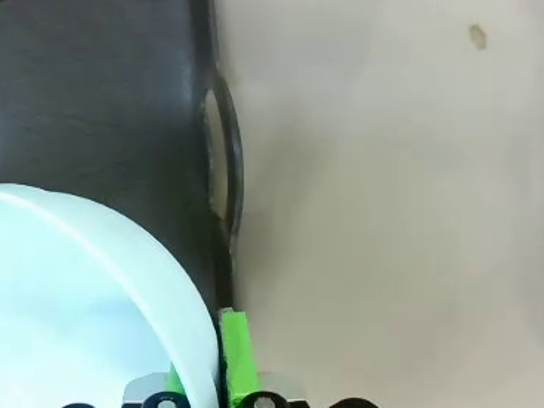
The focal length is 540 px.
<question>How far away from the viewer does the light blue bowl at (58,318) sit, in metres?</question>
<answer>0.17 m.</answer>
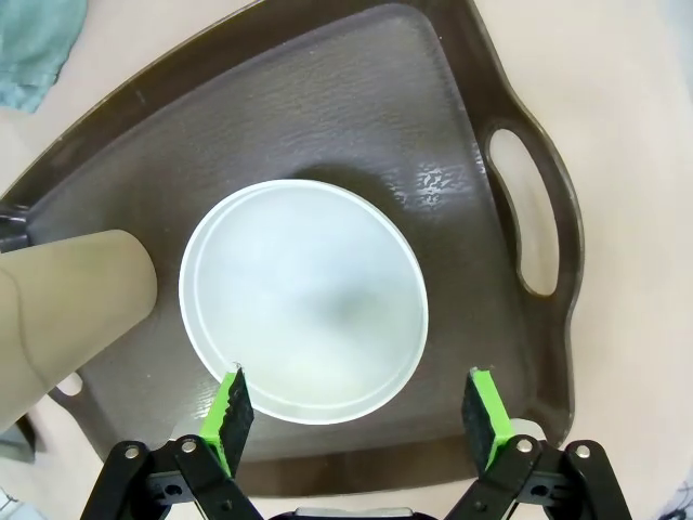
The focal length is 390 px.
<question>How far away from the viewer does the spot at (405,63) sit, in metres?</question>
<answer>0.18 m.</answer>
